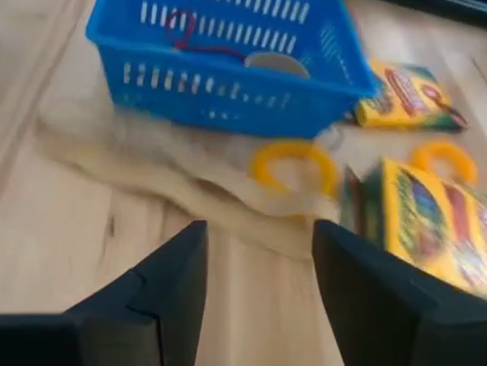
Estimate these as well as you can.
Q: In the picture, is the yellow-and-green cardboard crayon box seen at (456, 231) further left or further right than the blue bin seen at (263, 12)? Answer in JSON.
A: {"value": "right"}
Q: can you tell me if the blue bin seen at (263, 12) is down or up from the yellow-and-green cardboard crayon box seen at (456, 231) in the picture? Answer in JSON.
A: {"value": "up"}
Q: Advancing 50 mm: do the gripper fingertips stop short of the yellow-and-green cardboard crayon box seen at (456, 231)? Answer in JSON.
A: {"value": true}
